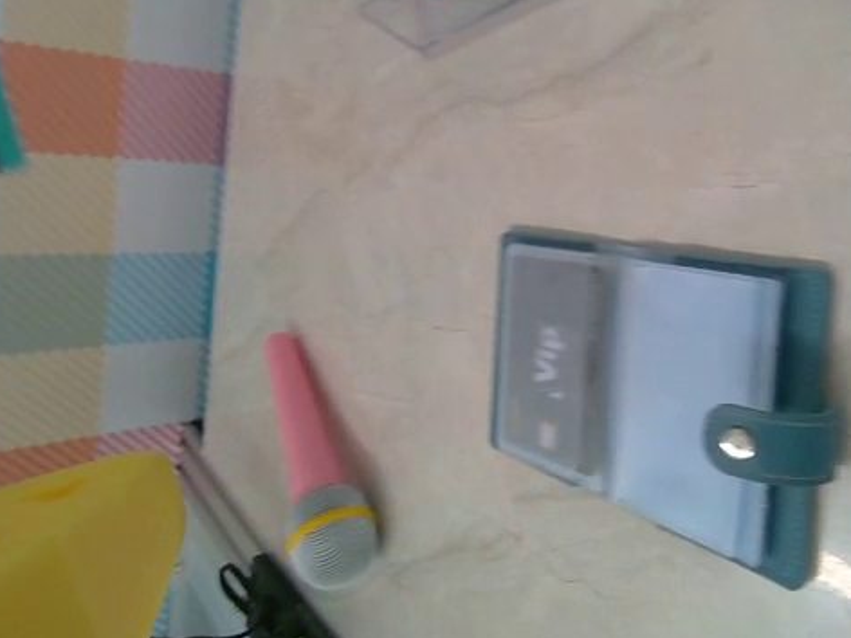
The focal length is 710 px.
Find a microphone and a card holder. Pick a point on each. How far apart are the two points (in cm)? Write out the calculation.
Microphone: at (332, 545), depth ≈ 39.3 cm
Card holder: at (660, 370), depth ≈ 26.0 cm
Offset across the image ≈ 20.1 cm
Depth offset = 39.3 − 26.0 = 13.3 cm
Straight-line distance = √(offset across the image² + depth offset²) = √(20.1² + 13.3²) = 24.1 cm
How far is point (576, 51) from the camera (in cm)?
30.9
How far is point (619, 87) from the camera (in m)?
0.290
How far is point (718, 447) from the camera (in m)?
0.213
